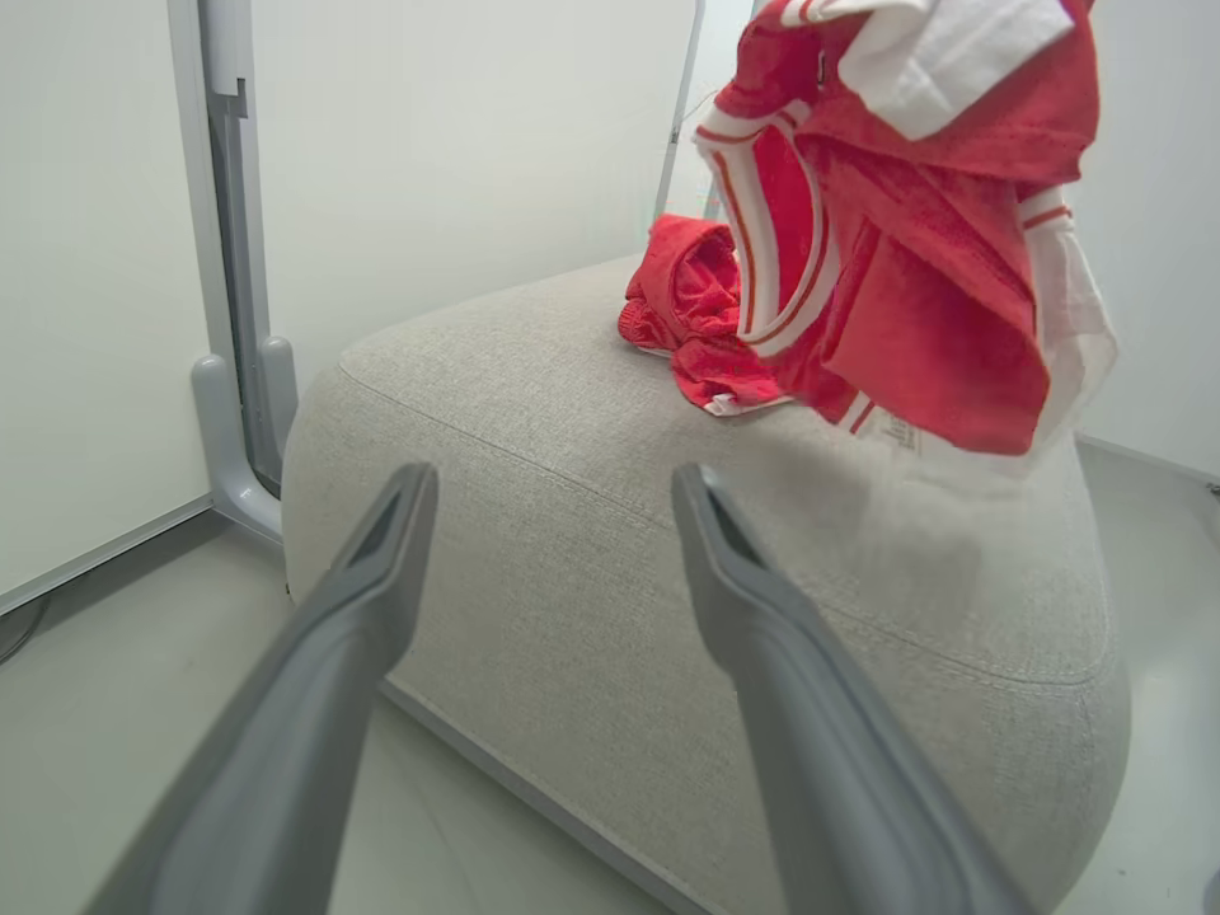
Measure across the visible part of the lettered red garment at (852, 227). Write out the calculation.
True span: about 12.6 cm
Opposite edges: (732, 227), (1069, 227)
Span in the image = 1069 - 732 = 337 px
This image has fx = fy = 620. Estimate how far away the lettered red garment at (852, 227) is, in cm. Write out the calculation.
Distance from the camera = focal length * true span / span in the image = 620 * 12.6 / 337 = 23.2 cm
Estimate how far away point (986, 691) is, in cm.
26.6
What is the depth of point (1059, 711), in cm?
26.4
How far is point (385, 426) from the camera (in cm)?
41.2
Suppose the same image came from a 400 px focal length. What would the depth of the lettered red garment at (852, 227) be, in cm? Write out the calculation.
Distance from the camera = focal length * true span / span in the image = 400 * 12.6 / 337 = 15.0 cm
